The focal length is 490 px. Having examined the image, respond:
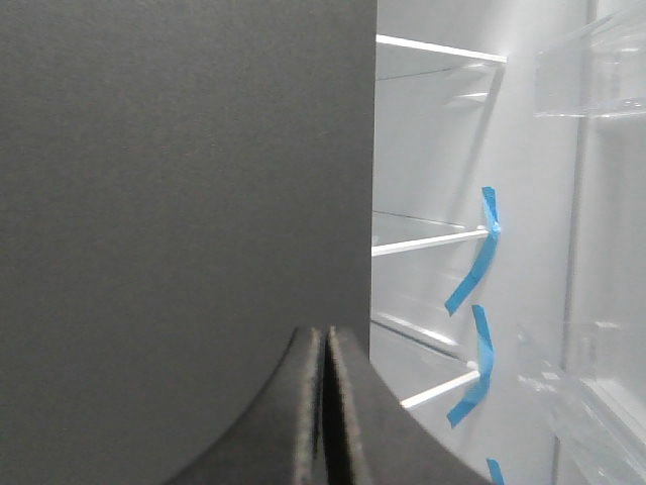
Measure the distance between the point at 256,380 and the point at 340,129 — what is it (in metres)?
0.198

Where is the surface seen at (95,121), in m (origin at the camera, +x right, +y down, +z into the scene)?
(-0.127, -0.055, 0.277)

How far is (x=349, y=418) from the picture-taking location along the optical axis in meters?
0.078

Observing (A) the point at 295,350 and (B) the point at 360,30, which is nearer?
(A) the point at 295,350

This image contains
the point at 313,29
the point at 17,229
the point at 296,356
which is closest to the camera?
the point at 296,356

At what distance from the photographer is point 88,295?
0.289 metres

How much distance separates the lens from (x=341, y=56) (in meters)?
0.360

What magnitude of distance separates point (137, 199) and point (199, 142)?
2.04 inches

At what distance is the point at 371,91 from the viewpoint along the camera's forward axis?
1.243 feet

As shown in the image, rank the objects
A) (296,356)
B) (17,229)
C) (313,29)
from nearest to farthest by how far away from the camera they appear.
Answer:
(296,356), (17,229), (313,29)

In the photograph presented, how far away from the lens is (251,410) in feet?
0.260

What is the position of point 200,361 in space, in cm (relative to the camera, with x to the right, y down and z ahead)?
(-8.4, 9.6, 33.9)

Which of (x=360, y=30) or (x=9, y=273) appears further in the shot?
(x=360, y=30)

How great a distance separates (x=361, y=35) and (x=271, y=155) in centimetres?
11.4

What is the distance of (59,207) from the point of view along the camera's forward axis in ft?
0.894

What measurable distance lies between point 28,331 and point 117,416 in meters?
0.078

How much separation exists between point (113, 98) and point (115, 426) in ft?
0.655

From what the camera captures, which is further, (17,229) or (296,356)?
(17,229)

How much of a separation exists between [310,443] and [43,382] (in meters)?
0.271

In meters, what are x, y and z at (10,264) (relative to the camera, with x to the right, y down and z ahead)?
(-0.166, 0.023, 0.264)

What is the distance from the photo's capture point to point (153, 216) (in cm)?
30.3

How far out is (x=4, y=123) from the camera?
25.1cm

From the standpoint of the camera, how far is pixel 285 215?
360mm
